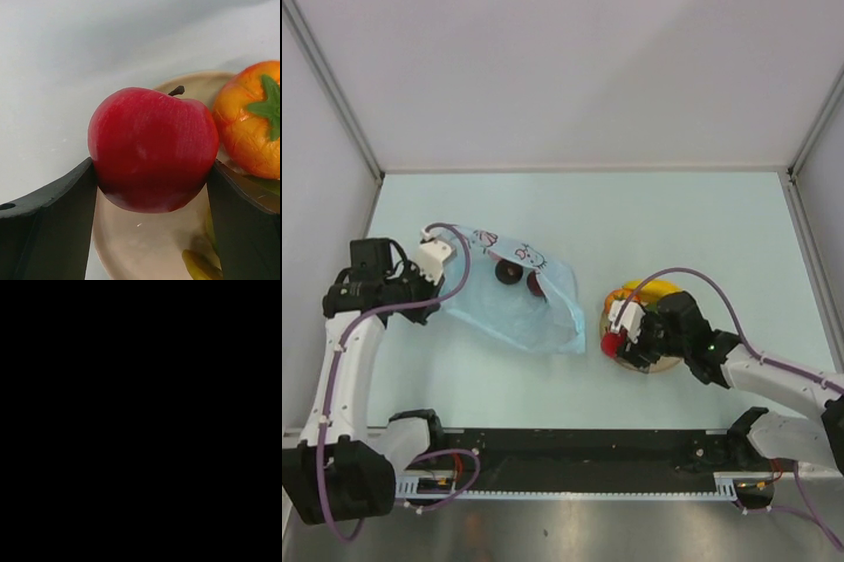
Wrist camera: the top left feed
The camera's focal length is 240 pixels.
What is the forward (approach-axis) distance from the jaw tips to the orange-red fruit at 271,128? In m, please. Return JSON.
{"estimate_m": 0.011}
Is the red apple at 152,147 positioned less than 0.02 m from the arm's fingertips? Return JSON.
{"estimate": false}
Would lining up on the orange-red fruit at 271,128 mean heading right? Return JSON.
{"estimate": true}
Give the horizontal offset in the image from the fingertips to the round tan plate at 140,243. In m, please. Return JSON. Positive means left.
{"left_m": 0.008}
